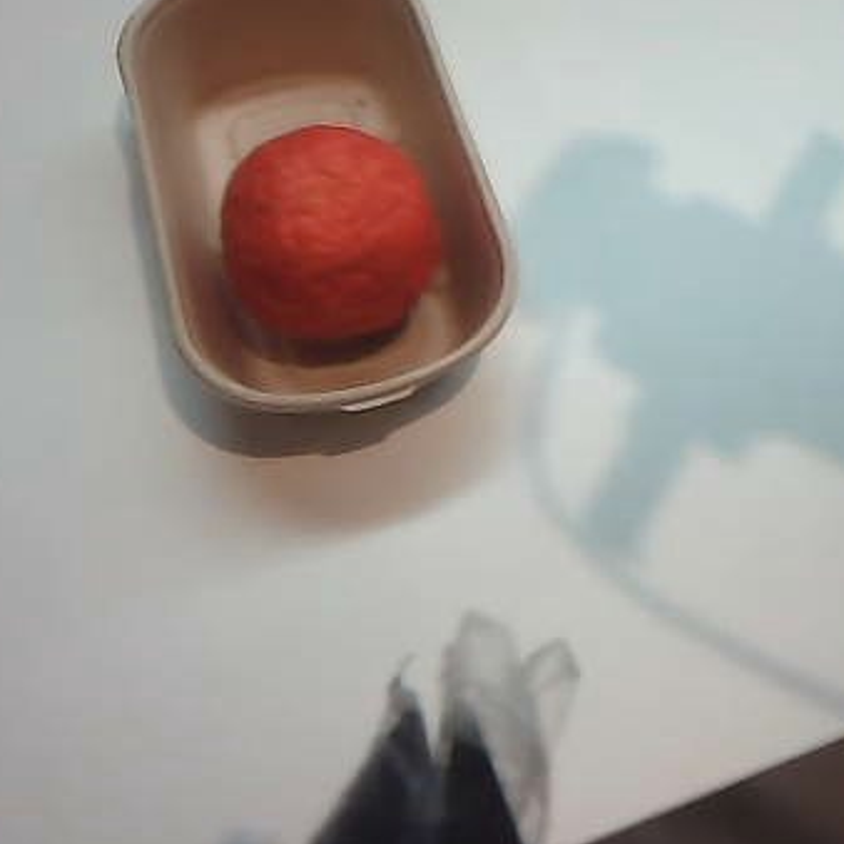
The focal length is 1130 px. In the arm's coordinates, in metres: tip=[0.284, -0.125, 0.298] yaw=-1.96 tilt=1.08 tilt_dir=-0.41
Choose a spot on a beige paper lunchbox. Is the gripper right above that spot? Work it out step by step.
Beige paper lunchbox: pixel (247, 51)
Spot straight below the gripper: below the picture
Offset right in the picture ≈ -0.102 m
Offset up in the picture ≈ 0.312 m
Picture right, in the arm's axes = (cos(yaw), sin(yaw)) = (cos(-1.96), sin(-1.96)) = (-0.379, -0.925)
Picture up, in the arm's axes = (-sin(yaw), cos(yaw)) = (0.925, -0.379)
Move = offset right * picture right + offset up * picture up = -0.102 * (-0.379, -0.925) + 0.312 * (0.925, -0.379) = (0.327, -0.024) m
Goal = tip + move = (0.284, -0.125) + (0.327, -0.024) = (0.611, -0.149) m
Distance to move = sqrt(0.327^2 + (-0.024)^2) = 0.328 m
Lined up (within 0.02 m)? 0.328 >= 0.02, so no
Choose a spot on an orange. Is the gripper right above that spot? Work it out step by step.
Orange: pixel (329, 225)
Spot straight below the gripper: below the picture
Offset right in the picture ≈ -0.052 m
Offset up in the picture ≈ 0.197 m
Picture right, in the arm's axes = (cos(yaw), sin(yaw)) = (cos(-1.96), sin(-1.96)) = (-0.379, -0.925)
Picture up, in the arm's axes = (-sin(yaw), cos(yaw)) = (0.925, -0.379)
Move = offset right * picture right + offset up * picture up = -0.052 * (-0.379, -0.925) + 0.197 * (0.925, -0.379) = (0.202, -0.027) m
Goal = tip + move = (0.284, -0.125) + (0.202, -0.027) = (0.486, -0.152) m
Distance to move = sqrt(0.202^2 + (-0.027)^2) = 0.204 m
Lined up (within 0.02 m)? 0.204 >= 0.02, so no
